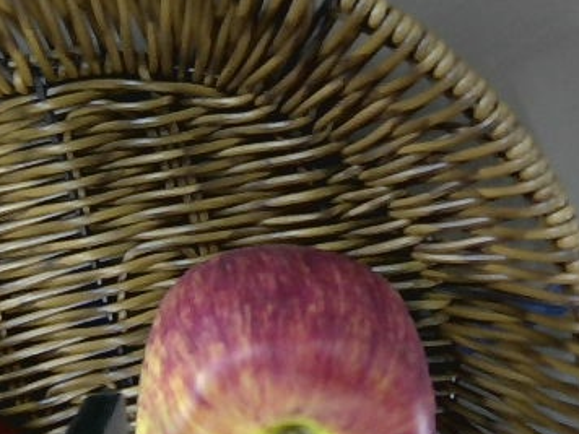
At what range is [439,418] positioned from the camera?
0.240 meters

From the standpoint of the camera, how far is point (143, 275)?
22.4cm

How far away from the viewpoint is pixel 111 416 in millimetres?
134

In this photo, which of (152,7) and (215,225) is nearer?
(152,7)

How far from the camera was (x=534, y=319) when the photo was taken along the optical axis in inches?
8.31

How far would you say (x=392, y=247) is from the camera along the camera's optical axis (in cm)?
22.1

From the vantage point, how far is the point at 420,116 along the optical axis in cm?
19.8

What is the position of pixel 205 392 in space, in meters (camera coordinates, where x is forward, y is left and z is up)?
(0.170, 0.018, -0.038)

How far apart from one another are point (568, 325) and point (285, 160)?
0.288ft

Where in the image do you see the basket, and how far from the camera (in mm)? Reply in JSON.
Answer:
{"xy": [241, 72], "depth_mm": 203}

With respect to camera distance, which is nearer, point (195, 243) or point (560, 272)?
point (560, 272)

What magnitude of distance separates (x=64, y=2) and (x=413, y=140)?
0.097m

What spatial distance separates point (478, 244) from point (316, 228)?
0.046 metres

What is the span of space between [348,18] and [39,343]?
0.131m

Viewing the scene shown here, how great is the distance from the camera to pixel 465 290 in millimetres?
223

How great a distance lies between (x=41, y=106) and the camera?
0.207 metres

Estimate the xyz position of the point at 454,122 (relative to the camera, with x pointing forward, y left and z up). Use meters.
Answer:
(0.192, -0.042, 0.024)

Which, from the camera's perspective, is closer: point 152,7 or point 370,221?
point 152,7
